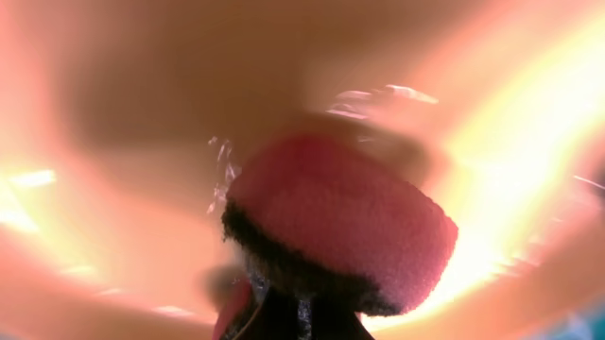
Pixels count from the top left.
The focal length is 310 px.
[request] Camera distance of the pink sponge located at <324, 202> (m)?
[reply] Roughly 0.067 m from the viewpoint.
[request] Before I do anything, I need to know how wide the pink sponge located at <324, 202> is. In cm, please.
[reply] Somewhere near 2.9 cm.
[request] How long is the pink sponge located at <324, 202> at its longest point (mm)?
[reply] 56 mm, roughly.
